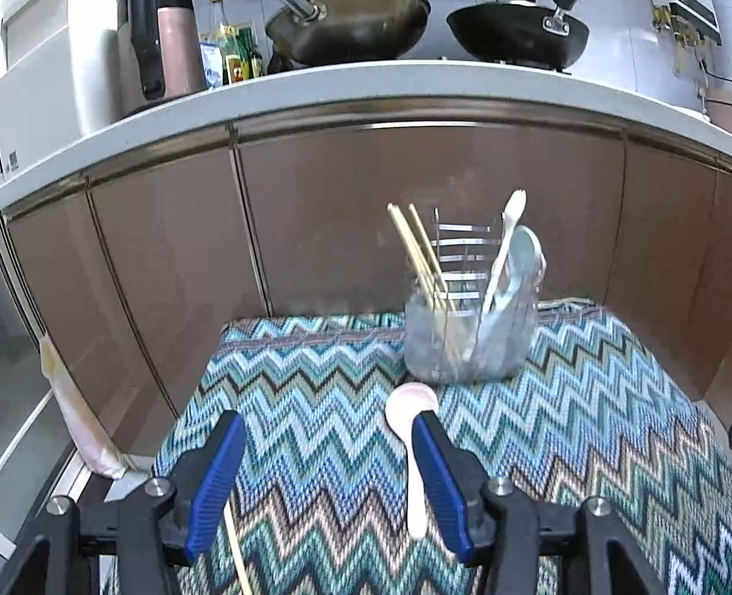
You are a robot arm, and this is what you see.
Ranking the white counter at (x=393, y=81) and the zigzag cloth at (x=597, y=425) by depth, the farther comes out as the white counter.
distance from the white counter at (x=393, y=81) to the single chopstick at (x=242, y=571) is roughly 19.9 in
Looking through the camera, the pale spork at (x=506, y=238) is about 14.1 in away.
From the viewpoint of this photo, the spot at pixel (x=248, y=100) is 14.7 in away.
